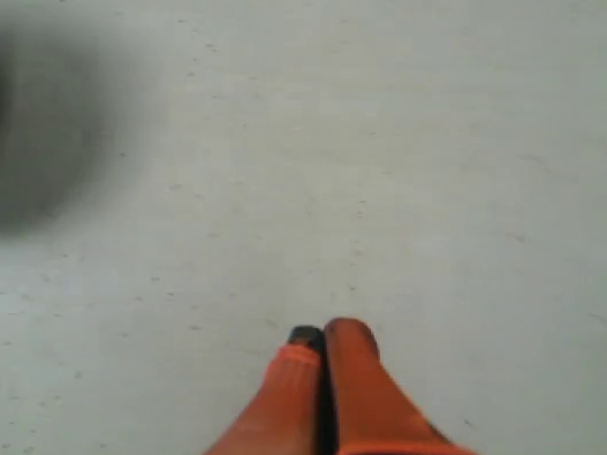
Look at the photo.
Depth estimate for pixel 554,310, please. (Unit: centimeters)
27.4 cm or so.
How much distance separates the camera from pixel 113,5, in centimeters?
It's about 29.4 cm away.
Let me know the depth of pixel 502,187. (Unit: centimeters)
Depth: 27.8 cm.
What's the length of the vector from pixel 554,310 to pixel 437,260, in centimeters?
Looks like 6.1 cm.
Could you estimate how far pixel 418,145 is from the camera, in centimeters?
Depth: 28.2 cm.
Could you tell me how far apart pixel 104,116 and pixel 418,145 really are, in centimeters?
roughly 16.0 cm
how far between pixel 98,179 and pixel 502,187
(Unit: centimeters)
About 20.3 cm.
